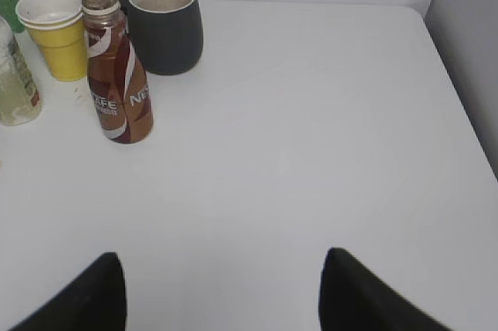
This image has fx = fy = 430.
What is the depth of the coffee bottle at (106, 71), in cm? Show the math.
Actual size: about 5.1 cm
Edge pixels: (87, 75), (142, 65)
Apparent size = sqrt((142 - 87)^2 + (75 - 65)^2) = 56 px
Depth = focal length * actual size / apparent size = 430 * 5.1 / 56 = 39.2 cm
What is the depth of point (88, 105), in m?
0.496
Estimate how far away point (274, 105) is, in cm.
49.9
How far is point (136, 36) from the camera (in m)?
0.502
